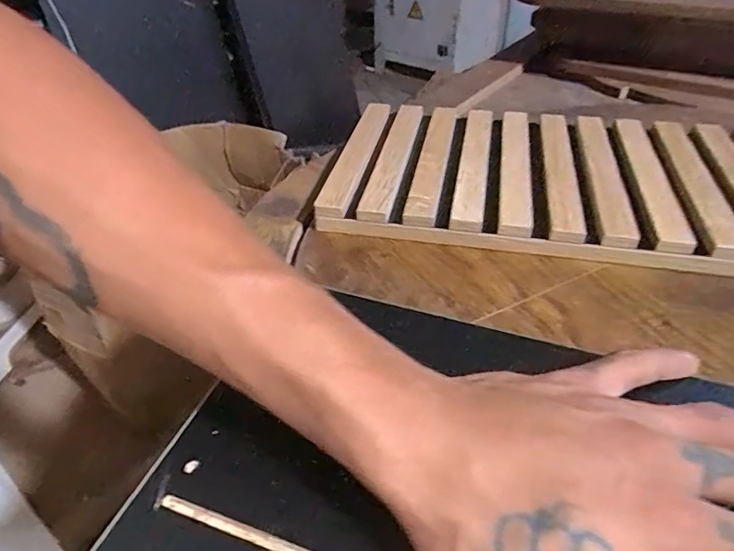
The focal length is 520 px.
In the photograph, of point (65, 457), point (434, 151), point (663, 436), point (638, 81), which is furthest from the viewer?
point (65, 457)

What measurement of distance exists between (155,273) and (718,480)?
19.8 centimetres

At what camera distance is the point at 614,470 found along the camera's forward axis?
15.8 cm

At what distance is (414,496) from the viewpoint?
0.158m

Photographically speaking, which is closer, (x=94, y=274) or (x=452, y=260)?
(x=94, y=274)

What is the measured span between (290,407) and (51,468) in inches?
43.48

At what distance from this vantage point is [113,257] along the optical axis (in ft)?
0.567

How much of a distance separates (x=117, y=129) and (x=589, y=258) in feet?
0.880

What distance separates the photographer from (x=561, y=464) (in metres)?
0.158

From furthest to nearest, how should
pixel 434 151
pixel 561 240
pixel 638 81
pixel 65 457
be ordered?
pixel 65 457, pixel 638 81, pixel 434 151, pixel 561 240

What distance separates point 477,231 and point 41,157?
240mm

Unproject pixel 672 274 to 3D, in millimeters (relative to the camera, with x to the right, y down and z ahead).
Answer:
(183, -1, 310)

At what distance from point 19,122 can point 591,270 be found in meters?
0.298

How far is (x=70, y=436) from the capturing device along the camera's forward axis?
1.061m

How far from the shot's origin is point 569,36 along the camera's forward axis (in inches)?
23.67

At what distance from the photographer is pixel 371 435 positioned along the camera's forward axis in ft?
0.530

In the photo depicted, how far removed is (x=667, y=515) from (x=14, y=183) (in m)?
0.229

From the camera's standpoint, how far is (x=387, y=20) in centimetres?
199.6

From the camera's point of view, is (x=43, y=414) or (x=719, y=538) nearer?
(x=719, y=538)

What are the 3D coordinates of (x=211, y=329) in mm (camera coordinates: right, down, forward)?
(-51, 18, 170)

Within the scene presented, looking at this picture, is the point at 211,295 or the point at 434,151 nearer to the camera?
the point at 211,295

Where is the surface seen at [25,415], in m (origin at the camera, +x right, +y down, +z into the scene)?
(-0.715, 0.293, 1.080)

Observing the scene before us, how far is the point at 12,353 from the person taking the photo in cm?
115.3
